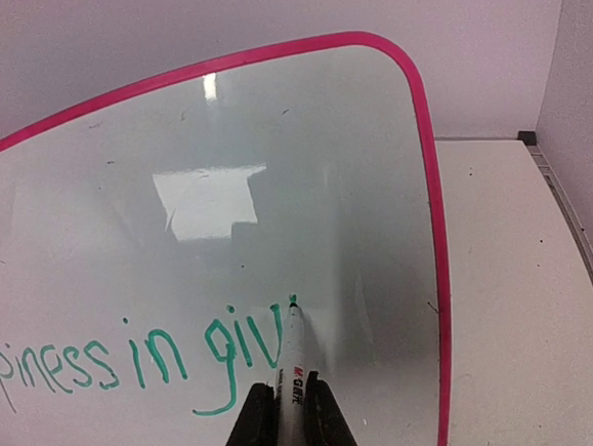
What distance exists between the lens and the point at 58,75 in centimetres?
47.4

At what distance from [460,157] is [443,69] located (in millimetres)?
124

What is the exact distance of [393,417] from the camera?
0.157 meters

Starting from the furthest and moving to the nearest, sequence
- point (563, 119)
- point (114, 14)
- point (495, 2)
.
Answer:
1. point (114, 14)
2. point (563, 119)
3. point (495, 2)

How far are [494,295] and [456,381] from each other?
95 millimetres

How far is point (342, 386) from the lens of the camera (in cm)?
15.4

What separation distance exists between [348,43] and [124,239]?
0.125 metres

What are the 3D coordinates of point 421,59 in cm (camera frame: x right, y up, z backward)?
(16.9, 21.9, -42.3)

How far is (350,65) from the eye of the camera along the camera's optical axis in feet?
0.419

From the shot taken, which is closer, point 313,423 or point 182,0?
point 313,423

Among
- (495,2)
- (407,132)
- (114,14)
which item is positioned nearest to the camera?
(407,132)

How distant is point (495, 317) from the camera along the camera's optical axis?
11.12 inches

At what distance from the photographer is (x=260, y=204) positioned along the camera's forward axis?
0.458ft

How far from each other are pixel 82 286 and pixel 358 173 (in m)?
0.139

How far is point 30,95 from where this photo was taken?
50.5 centimetres

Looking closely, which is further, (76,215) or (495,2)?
(495,2)

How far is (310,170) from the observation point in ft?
0.448

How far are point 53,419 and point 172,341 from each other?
0.403 feet

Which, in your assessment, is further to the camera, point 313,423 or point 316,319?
point 316,319

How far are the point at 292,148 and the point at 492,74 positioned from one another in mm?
436

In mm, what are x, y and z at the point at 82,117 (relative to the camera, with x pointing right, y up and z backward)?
(-95, 47, -132)

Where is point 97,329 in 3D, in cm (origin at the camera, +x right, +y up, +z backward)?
(-9.9, -5.4, -15.3)

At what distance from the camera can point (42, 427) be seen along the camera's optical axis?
0.555 feet
